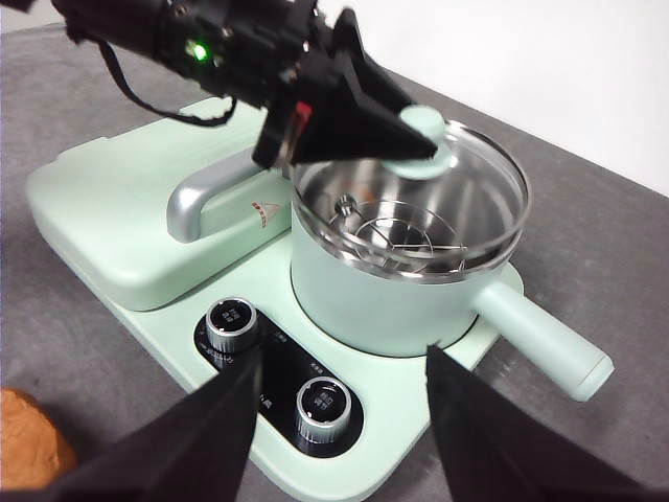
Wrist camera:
[request] In the left-right direction, how far is the steel rack @ (402, 235) from the fingers?
[reply] Right by 0.046 m.
[request] how far ahead along the gripper direction is the steel rack @ (402, 235)
[reply] 0.240 m.
